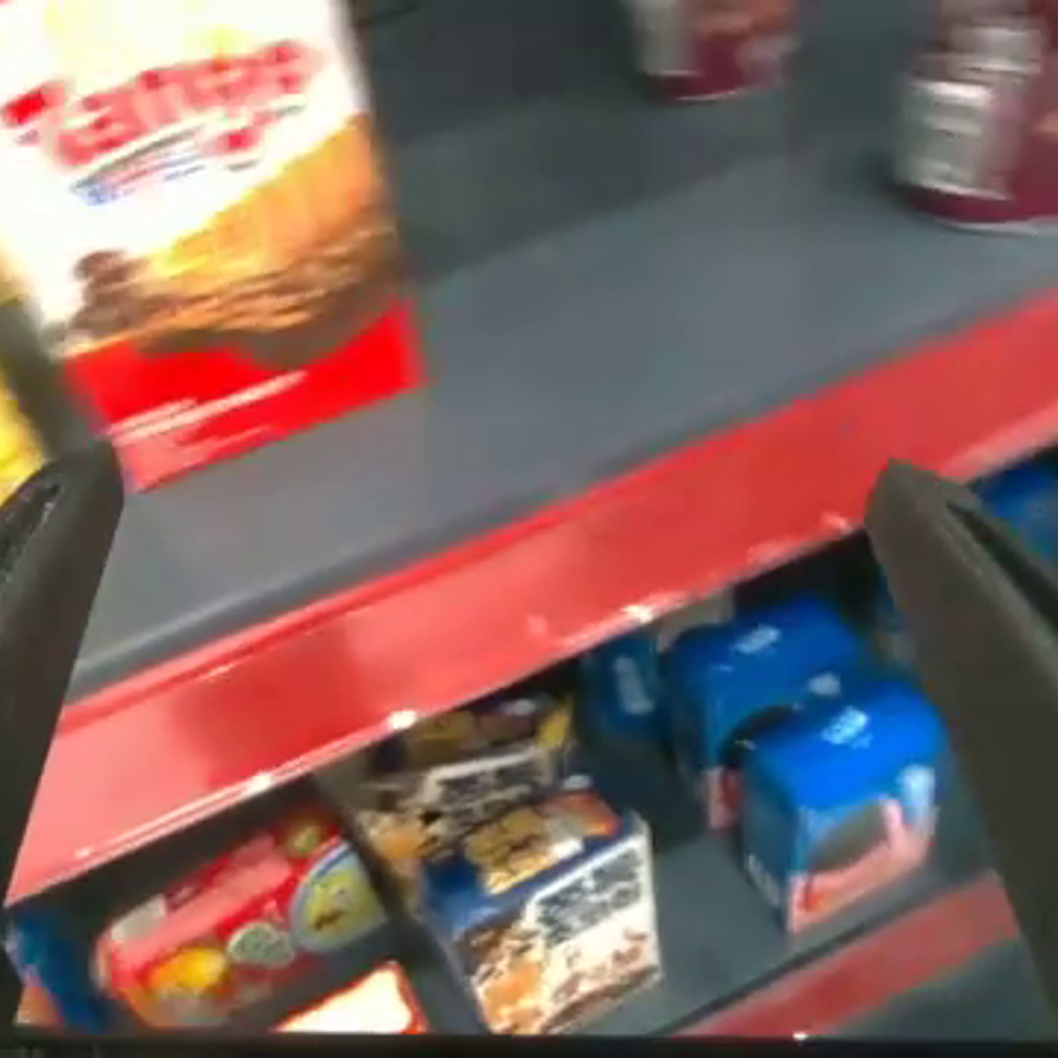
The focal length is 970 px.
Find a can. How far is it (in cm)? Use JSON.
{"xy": [715, 42], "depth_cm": 42.4}
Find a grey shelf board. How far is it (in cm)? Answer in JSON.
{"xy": [674, 265], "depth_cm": 33.0}
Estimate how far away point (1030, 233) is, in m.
0.305
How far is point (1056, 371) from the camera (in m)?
0.289
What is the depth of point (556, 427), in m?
0.275
